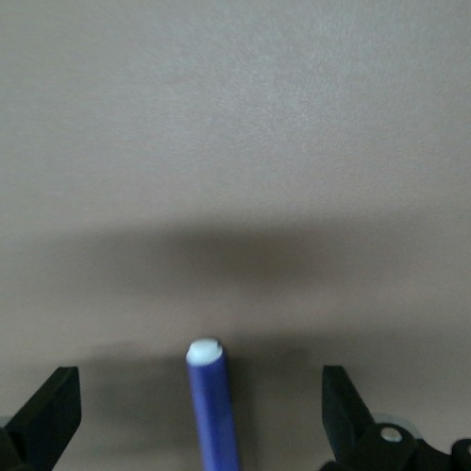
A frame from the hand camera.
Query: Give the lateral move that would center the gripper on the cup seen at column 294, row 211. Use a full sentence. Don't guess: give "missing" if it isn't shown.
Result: missing
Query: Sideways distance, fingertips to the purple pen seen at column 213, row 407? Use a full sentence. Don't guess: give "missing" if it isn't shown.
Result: The off-center distance of the purple pen seen at column 213, row 407 from the gripper centerline is 5 millimetres right.
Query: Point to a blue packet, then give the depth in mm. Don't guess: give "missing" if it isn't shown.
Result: missing
